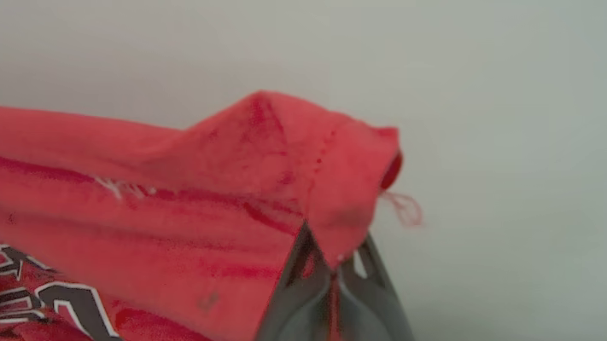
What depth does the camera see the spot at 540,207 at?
The spot at 540,207 sits about 0.243 meters away.
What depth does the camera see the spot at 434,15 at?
The spot at 434,15 sits about 0.198 meters away.
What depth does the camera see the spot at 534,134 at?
The spot at 534,134 sits about 0.217 meters away.
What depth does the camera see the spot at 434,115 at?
The spot at 434,115 sits about 0.226 meters away.
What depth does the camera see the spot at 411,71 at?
The spot at 411,71 sits about 0.215 meters away.
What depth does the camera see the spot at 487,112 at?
The spot at 487,112 sits about 0.217 meters away.
